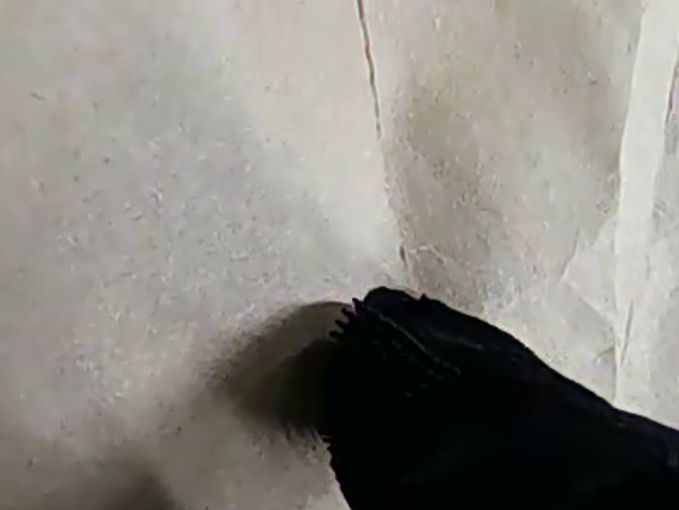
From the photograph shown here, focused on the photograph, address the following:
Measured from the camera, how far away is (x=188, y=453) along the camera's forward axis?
9.9 centimetres

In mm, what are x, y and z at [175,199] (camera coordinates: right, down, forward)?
(-18, -6, 102)

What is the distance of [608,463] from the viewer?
68 mm

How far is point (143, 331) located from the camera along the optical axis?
0.324 ft

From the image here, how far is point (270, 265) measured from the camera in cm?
10.7

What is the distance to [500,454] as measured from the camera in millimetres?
73

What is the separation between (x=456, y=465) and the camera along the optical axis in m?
0.076

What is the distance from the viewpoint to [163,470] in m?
0.098

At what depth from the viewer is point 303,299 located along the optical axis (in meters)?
0.108

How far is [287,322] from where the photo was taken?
0.106 m
